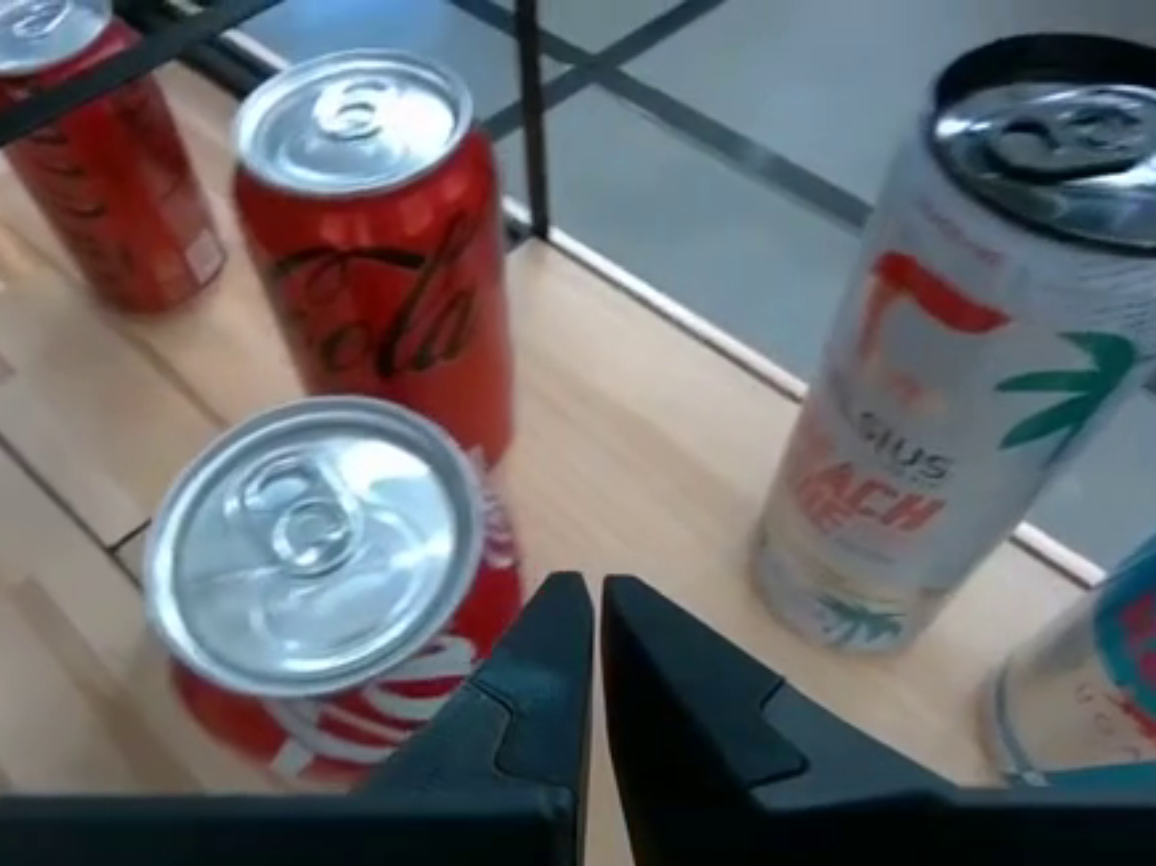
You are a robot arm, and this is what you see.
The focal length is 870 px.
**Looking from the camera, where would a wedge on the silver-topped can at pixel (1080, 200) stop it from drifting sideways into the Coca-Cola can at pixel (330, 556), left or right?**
left

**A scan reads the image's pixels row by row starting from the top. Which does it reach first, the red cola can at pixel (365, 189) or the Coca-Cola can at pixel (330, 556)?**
the red cola can

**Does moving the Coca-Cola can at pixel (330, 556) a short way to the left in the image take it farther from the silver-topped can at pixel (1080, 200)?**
yes

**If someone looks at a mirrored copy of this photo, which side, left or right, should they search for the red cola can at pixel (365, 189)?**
right

